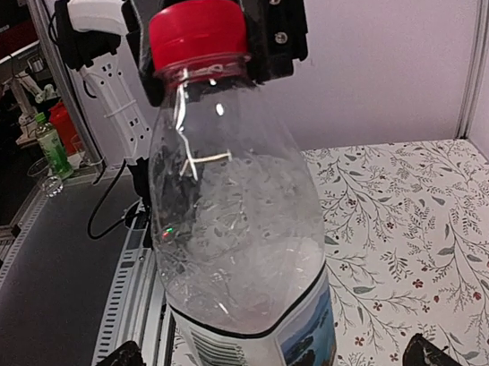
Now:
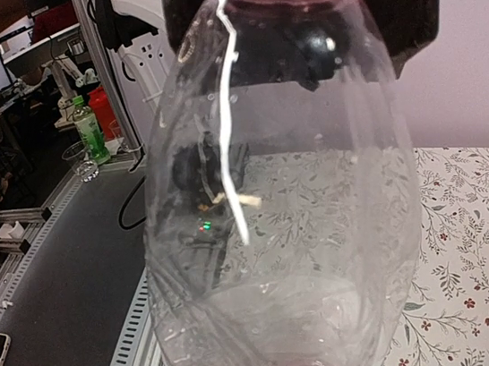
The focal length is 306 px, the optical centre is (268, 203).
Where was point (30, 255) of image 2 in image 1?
[3, 272]
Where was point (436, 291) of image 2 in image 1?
[385, 274]
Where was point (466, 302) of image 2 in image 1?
[414, 283]
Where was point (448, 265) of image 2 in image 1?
[395, 250]
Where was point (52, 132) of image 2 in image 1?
[11, 149]
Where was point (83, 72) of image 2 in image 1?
[43, 88]
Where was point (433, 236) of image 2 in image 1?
[380, 226]
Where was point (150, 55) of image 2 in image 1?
[109, 74]
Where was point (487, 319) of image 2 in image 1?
[436, 297]
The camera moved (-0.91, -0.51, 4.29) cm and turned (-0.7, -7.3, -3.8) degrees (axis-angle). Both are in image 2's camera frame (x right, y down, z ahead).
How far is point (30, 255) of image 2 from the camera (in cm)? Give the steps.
In image 1: (3, 272)
Lens distortion: too large to triangulate
Estimated depth ≈ 56.2 cm
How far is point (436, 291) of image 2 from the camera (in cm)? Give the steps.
In image 1: (385, 274)
Lens distortion: too large to triangulate
Estimated depth ≈ 38.3 cm
